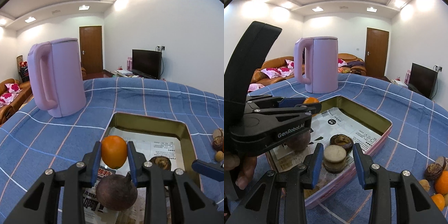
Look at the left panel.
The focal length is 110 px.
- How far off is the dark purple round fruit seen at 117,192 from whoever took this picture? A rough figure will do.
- 8 centimeters
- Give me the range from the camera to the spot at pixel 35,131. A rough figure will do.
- 22 centimeters
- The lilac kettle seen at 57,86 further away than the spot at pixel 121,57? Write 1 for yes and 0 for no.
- 0
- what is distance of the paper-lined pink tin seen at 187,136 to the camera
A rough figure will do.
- 15 centimeters
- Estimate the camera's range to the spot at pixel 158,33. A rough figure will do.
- 125 centimeters
